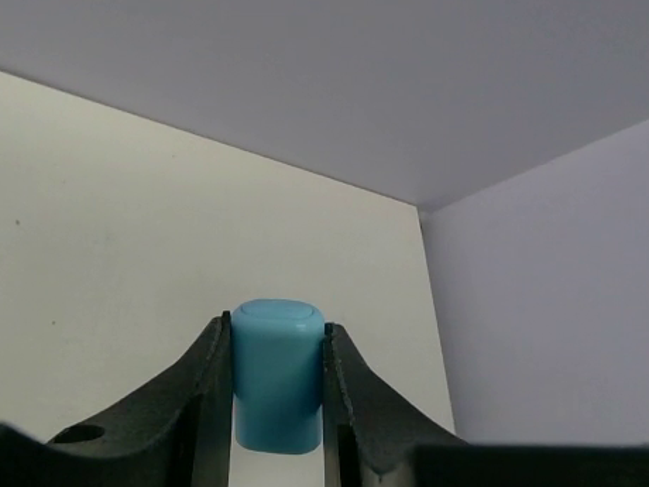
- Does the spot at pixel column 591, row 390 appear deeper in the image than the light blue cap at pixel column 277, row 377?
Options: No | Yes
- Yes
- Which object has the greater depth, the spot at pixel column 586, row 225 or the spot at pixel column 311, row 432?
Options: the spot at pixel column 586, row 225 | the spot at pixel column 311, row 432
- the spot at pixel column 586, row 225
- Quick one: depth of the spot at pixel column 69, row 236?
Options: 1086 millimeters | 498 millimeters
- 498 millimeters
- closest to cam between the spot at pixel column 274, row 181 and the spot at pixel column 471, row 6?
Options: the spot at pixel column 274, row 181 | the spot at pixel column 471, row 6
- the spot at pixel column 471, row 6
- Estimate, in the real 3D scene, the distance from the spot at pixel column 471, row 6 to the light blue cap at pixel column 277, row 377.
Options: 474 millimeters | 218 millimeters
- 474 millimeters
